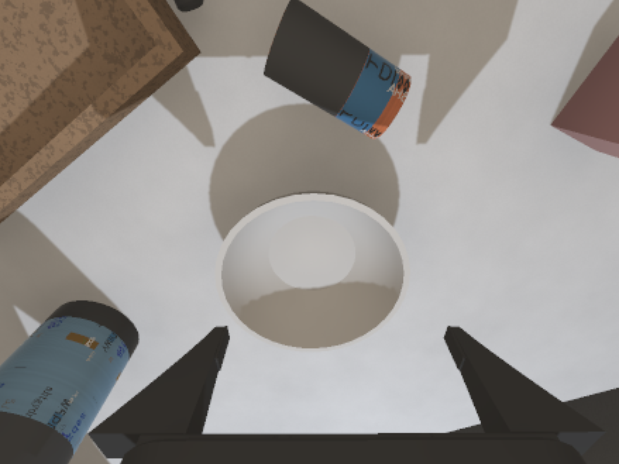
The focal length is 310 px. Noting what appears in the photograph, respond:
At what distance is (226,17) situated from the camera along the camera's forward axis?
5.20 inches

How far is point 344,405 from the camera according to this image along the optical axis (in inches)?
9.69

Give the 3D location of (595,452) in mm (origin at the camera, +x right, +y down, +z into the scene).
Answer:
(1457, 1121, 1431)

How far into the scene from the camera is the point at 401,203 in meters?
0.166

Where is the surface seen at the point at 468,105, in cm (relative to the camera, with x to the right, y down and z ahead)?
(7.1, -5.5, 14.6)

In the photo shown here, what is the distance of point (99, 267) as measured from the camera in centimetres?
18.2

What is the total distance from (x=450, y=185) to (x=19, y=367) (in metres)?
0.231

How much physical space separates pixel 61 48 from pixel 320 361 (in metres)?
0.215

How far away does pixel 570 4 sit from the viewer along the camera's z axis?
130 millimetres

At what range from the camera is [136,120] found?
14.8cm

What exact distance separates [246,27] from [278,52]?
0.099 feet

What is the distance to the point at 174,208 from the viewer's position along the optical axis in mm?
167

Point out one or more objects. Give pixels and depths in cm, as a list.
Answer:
- bottle (0, 450): 11.9 cm
- bowl (312, 271): 18.0 cm
- battery (336, 71): 11.6 cm

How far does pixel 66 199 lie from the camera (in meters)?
0.164
